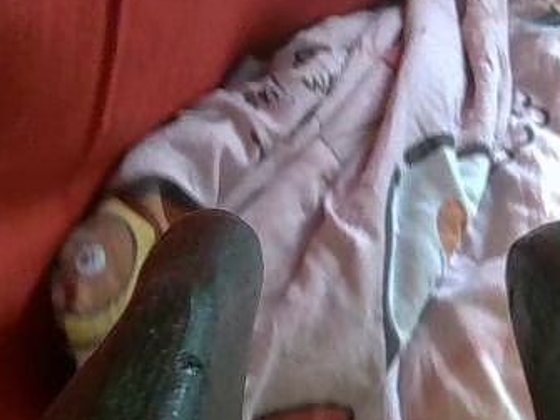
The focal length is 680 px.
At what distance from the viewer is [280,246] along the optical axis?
328 mm

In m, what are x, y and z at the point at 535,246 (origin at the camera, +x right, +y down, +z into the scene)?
(0.036, 0.005, 0.093)

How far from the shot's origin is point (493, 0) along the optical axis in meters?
0.547

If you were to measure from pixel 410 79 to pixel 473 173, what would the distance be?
0.068m

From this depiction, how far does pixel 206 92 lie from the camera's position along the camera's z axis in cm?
36.8

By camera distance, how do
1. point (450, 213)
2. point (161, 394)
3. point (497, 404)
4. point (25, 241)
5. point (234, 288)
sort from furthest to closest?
point (450, 213) > point (497, 404) > point (25, 241) > point (234, 288) > point (161, 394)

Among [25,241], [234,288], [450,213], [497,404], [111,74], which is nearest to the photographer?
[234,288]

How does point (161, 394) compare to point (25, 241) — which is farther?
point (25, 241)

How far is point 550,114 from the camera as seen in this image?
0.481 meters

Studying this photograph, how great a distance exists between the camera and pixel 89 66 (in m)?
0.198

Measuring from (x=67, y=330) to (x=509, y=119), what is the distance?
1.110ft

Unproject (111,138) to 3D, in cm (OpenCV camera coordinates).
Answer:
(-6.5, -2.8, 26.7)

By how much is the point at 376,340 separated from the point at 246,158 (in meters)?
0.111

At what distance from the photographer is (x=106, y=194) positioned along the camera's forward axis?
29.9 centimetres

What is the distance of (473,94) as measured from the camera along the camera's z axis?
443 mm

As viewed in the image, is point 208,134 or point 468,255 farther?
point 468,255

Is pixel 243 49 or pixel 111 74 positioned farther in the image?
pixel 243 49

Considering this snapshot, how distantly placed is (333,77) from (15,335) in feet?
0.730

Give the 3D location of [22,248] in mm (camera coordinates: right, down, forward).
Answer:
(-88, 13, 239)

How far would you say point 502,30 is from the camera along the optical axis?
0.528 meters

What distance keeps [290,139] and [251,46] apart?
0.083m

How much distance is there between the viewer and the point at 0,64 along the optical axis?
161 millimetres
